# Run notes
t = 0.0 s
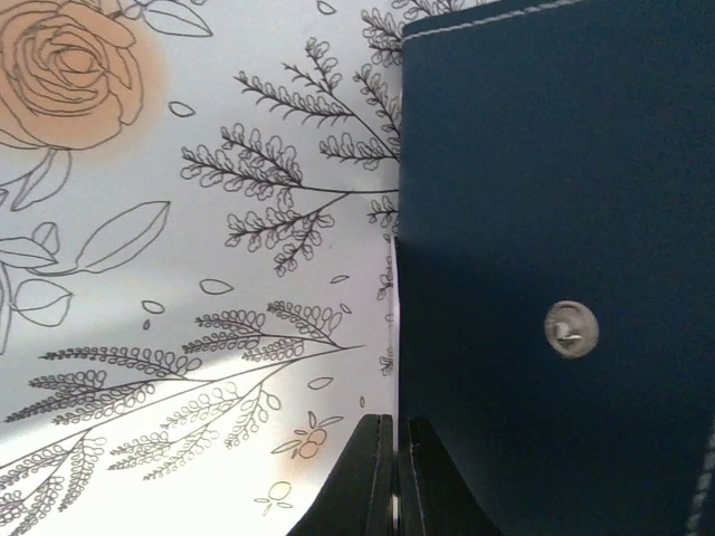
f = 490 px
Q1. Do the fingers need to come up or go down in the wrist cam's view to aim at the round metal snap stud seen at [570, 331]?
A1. Up.

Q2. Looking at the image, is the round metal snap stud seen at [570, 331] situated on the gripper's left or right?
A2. Right.

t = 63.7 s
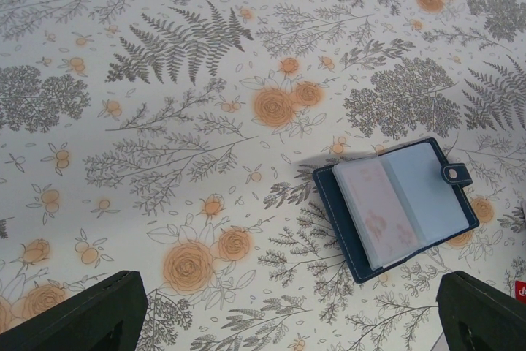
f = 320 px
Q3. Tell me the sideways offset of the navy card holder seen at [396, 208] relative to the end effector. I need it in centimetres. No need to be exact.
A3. Right 10 cm.

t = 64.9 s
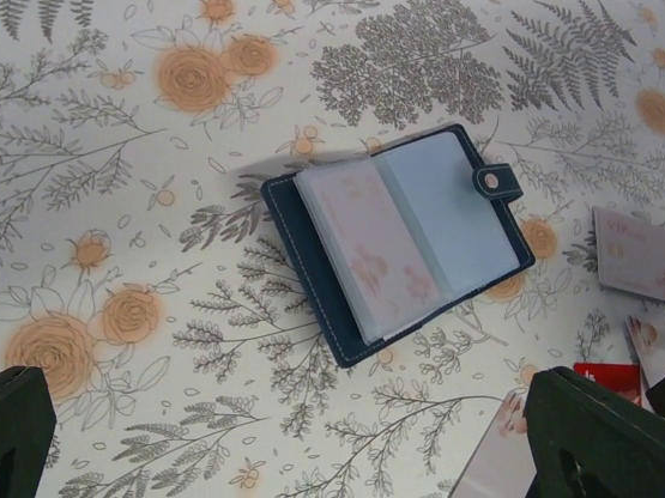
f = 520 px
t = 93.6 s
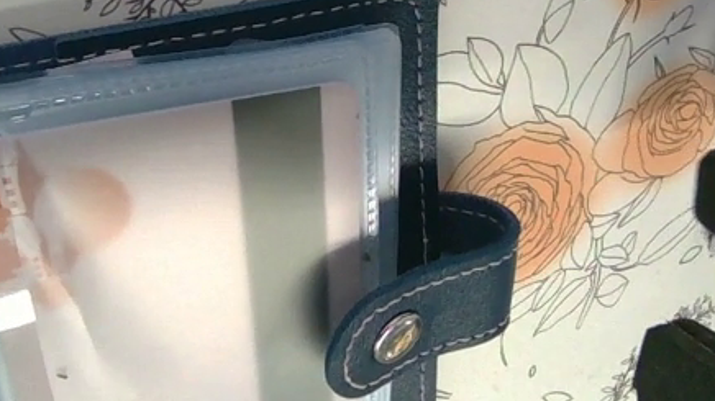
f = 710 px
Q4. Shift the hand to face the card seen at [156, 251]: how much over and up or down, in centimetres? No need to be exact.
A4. Left 2 cm, up 1 cm.

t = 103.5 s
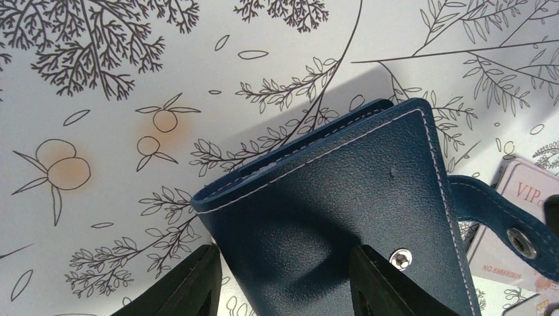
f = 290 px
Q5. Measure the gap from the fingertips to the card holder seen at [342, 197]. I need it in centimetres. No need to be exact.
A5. About 3 cm.

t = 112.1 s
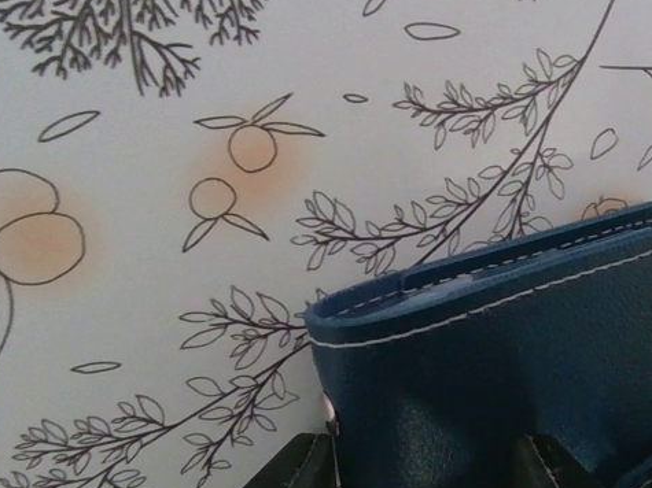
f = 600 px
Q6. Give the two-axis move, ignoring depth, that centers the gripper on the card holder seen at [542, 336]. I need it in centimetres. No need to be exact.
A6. Right 2 cm, up 2 cm.

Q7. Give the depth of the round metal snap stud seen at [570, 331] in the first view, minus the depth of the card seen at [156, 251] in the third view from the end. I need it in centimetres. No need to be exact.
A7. -2 cm.

